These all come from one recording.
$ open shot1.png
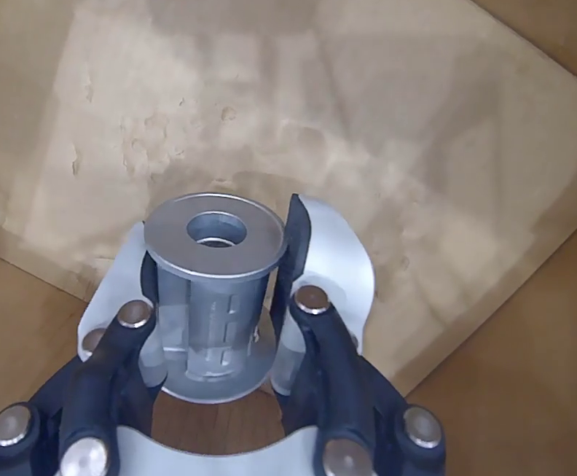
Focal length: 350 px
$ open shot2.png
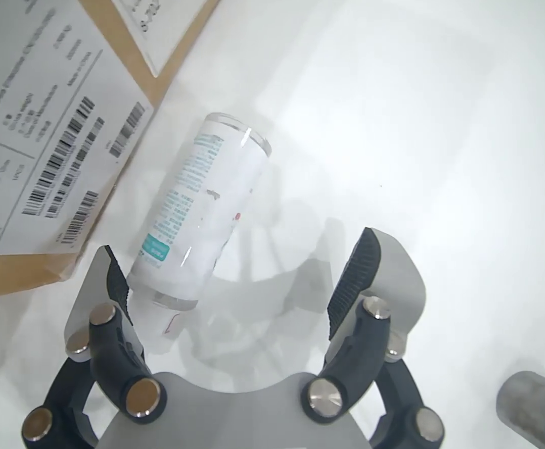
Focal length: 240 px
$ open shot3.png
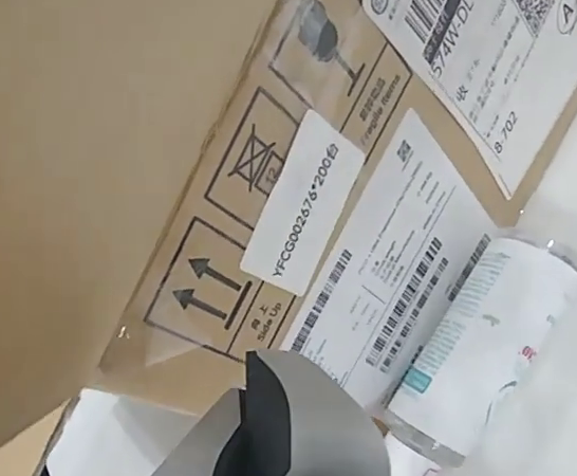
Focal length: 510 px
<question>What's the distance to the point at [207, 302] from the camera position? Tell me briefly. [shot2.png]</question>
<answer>Looks like 0.150 metres.</answer>
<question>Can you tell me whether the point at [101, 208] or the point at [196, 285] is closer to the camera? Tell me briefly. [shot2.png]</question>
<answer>The point at [196, 285], it seems.</answer>
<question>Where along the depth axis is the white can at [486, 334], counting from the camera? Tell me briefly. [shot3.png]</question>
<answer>The camera is 0.210 metres from the white can at [486, 334].</answer>
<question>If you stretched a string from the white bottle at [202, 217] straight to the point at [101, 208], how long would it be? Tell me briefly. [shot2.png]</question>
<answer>Just about 0.085 metres.</answer>
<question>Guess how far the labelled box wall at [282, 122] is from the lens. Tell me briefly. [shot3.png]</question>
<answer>Looks like 0.157 metres.</answer>
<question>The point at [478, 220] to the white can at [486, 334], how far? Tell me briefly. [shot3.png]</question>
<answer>roughly 0.053 metres</answer>
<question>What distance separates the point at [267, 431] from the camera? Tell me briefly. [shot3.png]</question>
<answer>Depth: 0.096 metres.</answer>
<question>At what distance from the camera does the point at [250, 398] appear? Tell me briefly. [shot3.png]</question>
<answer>Depth: 0.105 metres.</answer>
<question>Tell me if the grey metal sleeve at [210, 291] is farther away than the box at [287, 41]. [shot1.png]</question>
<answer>Nope.</answer>
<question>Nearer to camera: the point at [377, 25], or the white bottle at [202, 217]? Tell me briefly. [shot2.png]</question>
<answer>The white bottle at [202, 217] is the nearer one.</answer>
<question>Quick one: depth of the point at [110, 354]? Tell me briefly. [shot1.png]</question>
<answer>Around 0.073 metres.</answer>
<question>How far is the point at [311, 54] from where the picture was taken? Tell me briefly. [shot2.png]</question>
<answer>Approximately 0.160 metres.</answer>
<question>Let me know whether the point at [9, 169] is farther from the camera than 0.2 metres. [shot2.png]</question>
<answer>Nope.</answer>
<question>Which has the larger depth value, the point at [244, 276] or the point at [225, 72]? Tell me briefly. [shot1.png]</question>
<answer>The point at [225, 72] is further away.</answer>
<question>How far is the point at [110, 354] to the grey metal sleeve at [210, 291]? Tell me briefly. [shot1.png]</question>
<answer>Roughly 0.033 metres.</answer>
